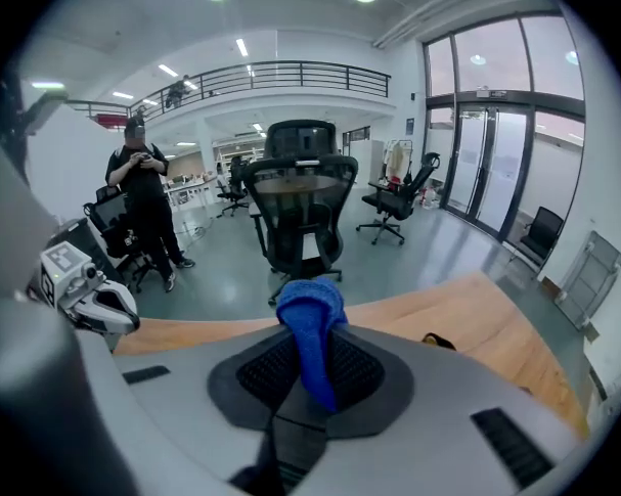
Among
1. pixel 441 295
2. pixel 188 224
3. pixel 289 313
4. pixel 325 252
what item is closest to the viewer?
pixel 289 313

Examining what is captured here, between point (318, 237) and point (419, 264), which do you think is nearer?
point (318, 237)

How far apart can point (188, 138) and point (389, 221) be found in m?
6.272

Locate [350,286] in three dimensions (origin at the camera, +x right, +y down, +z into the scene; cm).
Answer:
(36.2, 35.3, 136.4)

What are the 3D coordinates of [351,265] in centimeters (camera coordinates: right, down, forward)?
(43.1, 18.4, 160.1)

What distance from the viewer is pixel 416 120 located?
283.4cm

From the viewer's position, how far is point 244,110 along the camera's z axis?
310.9cm

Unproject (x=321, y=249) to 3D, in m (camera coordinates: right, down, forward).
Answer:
(0.065, 0.006, 0.897)

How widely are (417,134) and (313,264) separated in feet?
15.219

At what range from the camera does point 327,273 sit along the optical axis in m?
1.413

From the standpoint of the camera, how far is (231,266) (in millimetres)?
1697

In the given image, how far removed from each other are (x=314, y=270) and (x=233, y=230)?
206.0 cm

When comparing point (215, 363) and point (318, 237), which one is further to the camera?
point (318, 237)

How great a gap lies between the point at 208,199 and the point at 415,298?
16.016 feet

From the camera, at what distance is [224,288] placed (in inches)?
55.31

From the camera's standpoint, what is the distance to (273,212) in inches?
29.82

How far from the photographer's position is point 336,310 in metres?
0.099

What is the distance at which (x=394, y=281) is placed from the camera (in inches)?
54.92

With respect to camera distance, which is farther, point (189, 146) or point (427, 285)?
point (189, 146)

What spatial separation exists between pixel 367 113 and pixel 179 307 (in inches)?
235.40

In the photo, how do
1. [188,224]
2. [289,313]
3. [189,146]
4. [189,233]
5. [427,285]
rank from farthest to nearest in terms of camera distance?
[189,146] → [188,224] → [189,233] → [427,285] → [289,313]

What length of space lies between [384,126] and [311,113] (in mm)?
2387

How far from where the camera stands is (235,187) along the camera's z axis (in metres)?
2.880
